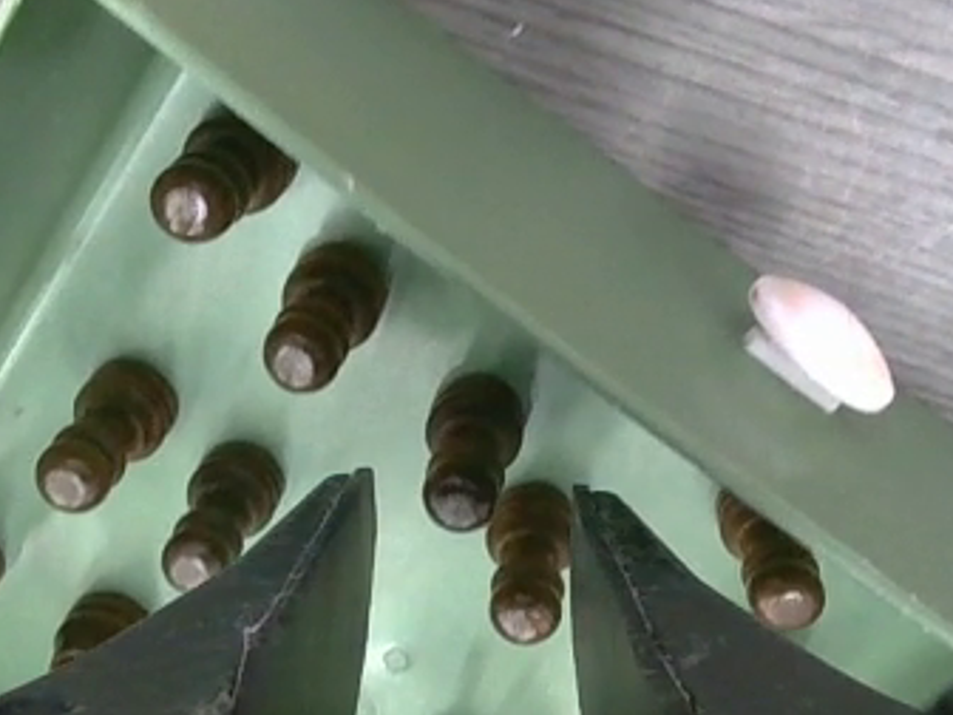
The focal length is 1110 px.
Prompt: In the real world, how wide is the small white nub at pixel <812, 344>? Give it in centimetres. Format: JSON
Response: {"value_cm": 1.1}

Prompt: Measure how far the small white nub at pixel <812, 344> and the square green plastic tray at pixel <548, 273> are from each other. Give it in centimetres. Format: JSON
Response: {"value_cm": 3.7}

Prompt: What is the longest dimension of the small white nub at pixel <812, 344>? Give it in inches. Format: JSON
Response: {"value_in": 0.8}

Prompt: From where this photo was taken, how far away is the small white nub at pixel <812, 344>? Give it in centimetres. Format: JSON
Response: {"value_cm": 12.8}

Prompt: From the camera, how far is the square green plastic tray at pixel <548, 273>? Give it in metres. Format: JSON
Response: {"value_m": 0.109}

